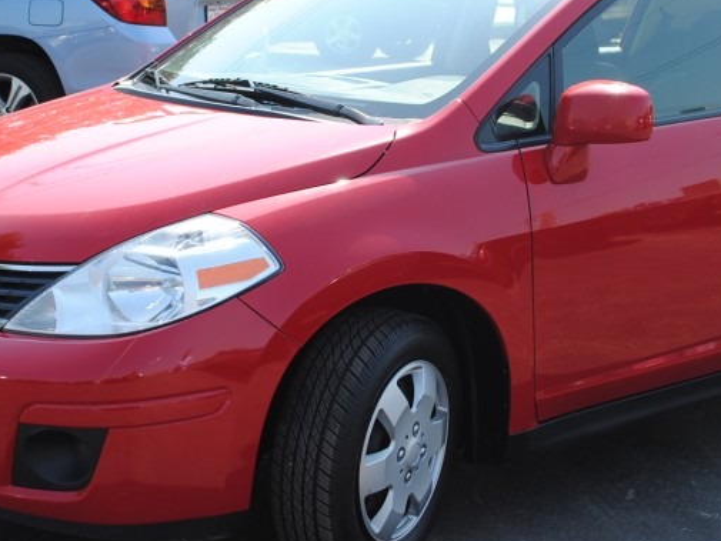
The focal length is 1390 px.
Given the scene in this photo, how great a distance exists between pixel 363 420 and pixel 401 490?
0.33 metres

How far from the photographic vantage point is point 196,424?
321 cm

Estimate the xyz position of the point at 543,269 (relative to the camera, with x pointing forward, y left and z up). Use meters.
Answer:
(3.78, -0.50, 0.00)

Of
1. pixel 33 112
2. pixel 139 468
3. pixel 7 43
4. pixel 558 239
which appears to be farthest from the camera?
pixel 7 43

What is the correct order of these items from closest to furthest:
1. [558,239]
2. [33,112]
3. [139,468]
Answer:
1. [139,468]
2. [558,239]
3. [33,112]

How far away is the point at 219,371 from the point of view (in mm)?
3196

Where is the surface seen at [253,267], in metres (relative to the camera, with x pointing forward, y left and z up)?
(3.27, 0.25, 0.01)

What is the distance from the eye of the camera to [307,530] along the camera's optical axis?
3421 millimetres

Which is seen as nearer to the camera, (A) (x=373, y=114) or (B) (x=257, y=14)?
(A) (x=373, y=114)

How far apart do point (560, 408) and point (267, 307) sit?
1.11 m

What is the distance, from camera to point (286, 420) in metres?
3.37

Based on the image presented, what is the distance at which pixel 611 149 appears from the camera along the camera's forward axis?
3942 millimetres

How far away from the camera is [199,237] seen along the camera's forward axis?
129 inches

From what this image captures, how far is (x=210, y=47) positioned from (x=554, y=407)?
173cm

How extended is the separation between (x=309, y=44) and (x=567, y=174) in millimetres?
1019

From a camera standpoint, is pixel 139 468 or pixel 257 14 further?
pixel 257 14

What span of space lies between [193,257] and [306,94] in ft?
3.12

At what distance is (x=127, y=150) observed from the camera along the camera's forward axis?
145 inches

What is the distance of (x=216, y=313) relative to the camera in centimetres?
320

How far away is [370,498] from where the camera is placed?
358cm

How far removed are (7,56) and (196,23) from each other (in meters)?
1.20

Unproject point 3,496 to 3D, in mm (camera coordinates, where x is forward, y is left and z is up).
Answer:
(3268, 820, -516)

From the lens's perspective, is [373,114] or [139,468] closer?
[139,468]
